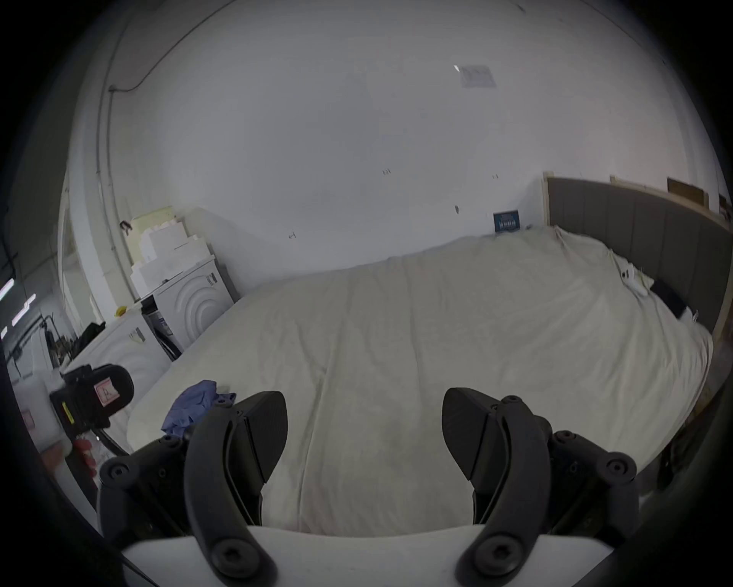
3D dist the spot at (449,124) to the spot at (521,136):
45.8 centimeters
the spot at (547,244) distance from the spot at (217,147):
197.1 centimeters
greater camera distance (the spot at (547,244), the spot at (449,124)):
the spot at (449,124)
the spot at (217,147) depth from viewpoint:
100.6 centimeters
